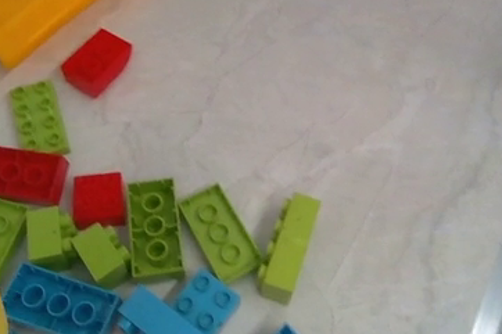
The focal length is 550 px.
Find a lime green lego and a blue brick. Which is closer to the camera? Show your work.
Lime green lego: at (225, 240), depth ≈ 35.8 cm
Blue brick: at (144, 316), depth ≈ 30.7 cm
Depths: 30.7 < 35.8
Closer: blue brick
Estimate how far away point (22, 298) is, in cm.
31.3
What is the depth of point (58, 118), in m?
0.399
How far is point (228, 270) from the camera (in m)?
0.348
